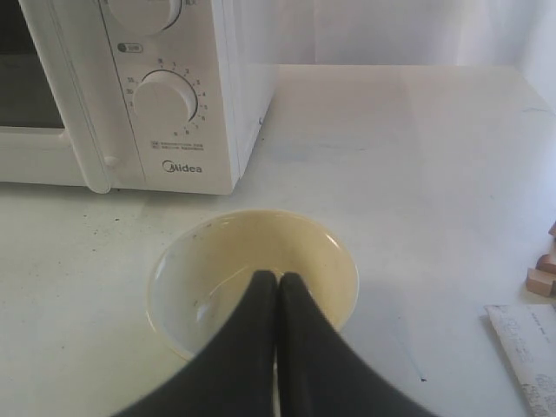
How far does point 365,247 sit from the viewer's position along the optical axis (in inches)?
13.97

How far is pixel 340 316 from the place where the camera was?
25.0 centimetres

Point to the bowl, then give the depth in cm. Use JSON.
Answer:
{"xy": [208, 282], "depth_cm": 31.5}

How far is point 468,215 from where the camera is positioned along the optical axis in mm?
378

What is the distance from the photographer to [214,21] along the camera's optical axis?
298mm

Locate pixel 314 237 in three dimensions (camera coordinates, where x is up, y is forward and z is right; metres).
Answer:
(-0.034, 0.302, 0.027)

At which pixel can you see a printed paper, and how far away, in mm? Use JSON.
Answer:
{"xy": [525, 343], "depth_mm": 271}

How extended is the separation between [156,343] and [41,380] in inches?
2.89

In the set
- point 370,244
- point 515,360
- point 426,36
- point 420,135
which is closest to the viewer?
point 515,360

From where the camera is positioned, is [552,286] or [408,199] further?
[408,199]

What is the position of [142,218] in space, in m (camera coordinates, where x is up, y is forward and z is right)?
(-0.028, 0.407, -0.127)

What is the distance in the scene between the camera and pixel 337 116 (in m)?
0.554

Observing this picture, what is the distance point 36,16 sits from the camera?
0.289 m

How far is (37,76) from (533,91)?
0.581 m

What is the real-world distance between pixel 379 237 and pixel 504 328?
0.373 ft

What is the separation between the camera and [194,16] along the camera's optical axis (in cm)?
29.5

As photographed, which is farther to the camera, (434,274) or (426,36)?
(426,36)

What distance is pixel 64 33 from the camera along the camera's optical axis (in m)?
0.306

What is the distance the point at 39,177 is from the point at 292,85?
37.8 cm
